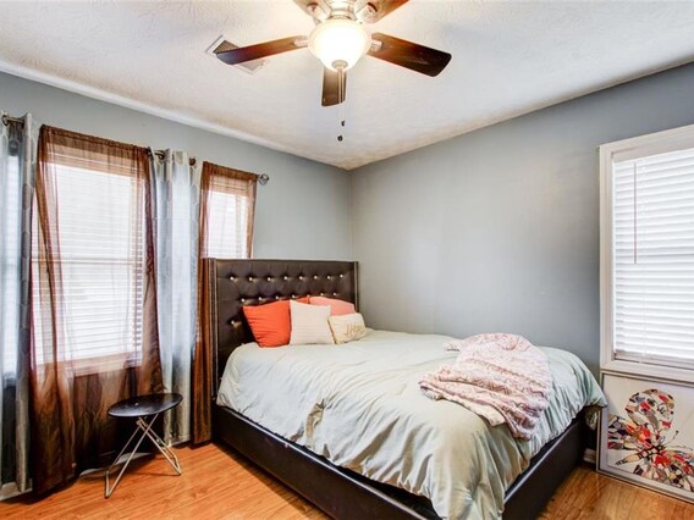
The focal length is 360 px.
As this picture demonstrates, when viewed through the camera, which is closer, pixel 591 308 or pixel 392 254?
pixel 591 308

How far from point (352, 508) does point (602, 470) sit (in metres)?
1.76

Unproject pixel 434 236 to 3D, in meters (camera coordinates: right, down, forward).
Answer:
(0.80, -0.22, 3.33)

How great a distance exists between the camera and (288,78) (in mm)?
2220

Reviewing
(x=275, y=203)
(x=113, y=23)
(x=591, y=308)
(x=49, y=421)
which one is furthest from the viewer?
(x=275, y=203)

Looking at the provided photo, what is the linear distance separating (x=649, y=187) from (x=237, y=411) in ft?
10.0

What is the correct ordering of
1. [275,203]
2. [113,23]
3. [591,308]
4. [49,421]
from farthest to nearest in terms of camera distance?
[275,203]
[591,308]
[49,421]
[113,23]

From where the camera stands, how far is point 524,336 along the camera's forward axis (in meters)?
2.76

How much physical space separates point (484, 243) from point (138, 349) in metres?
2.77

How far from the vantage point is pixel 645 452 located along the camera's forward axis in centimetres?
221

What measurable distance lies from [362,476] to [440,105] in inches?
95.2

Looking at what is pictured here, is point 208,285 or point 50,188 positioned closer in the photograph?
point 50,188

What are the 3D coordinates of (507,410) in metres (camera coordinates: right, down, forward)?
(0.65, 0.62, 1.48)

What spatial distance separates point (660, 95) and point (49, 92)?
3.81 metres

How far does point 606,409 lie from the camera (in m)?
2.36

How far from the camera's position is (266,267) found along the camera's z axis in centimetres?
310

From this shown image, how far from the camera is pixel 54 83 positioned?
2197mm

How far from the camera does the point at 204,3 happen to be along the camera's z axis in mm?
1589

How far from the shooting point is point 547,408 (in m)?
1.72

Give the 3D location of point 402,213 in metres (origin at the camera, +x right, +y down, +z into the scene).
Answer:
(0.55, -0.47, 3.59)

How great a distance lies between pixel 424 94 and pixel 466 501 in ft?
7.59

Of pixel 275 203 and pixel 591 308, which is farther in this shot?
pixel 275 203

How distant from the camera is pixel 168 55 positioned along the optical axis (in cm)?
197
